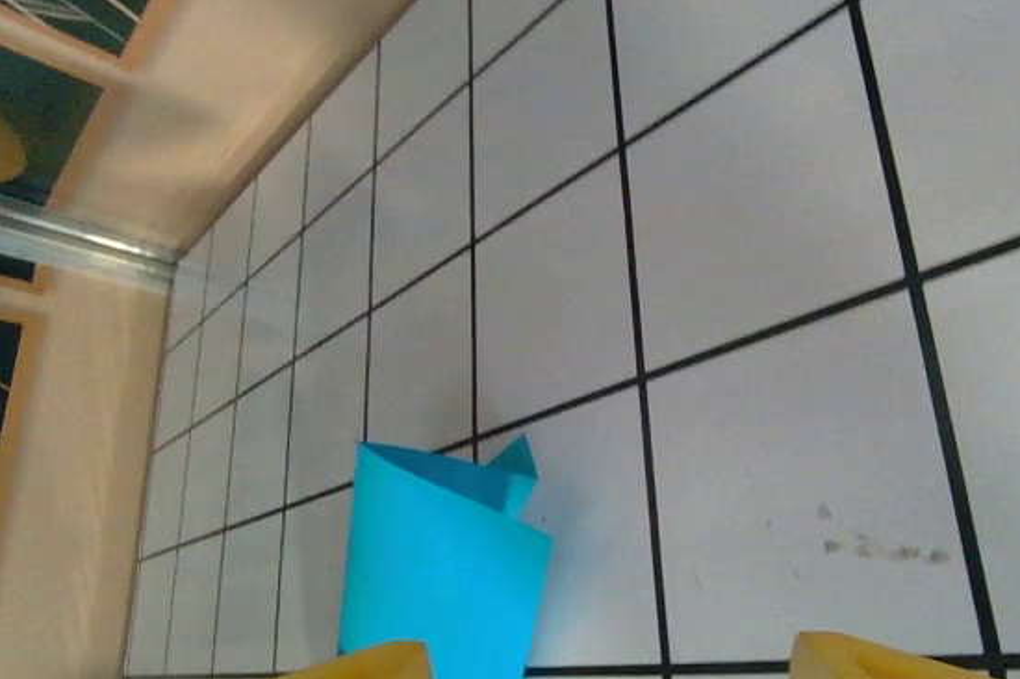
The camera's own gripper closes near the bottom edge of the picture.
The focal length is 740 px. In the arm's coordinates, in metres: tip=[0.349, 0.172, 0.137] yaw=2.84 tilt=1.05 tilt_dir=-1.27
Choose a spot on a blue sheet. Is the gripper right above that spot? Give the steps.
Blue sheet: at (446, 594)
Spot straight below the gripper: (965, 659)
Error right in the picture ≈ -0.169 m
Error up in the picture ≈ 0.025 m
Picture right, in the arm's axes = (cos(yaw), sin(yaw)) = (cos(2.84), sin(2.84)) = (-0.955, 0.297)
Picture up, in the arm's axes = (-sin(yaw), cos(yaw)) = (-0.297, -0.955)
Move = error right * picture right + error up * picture up = -0.169 * (-0.955, 0.297) + 0.025 * (-0.297, -0.955) = (0.154, -0.074) m
Goal = tip + move = (0.349, 0.172) + (0.154, -0.074) = (0.503, 0.098) m
Length of the move = sqrt(0.154^2 + (-0.074)^2) = 0.171 m
Lined up (within 0.02 m)? 0.171 >= 0.02, so no
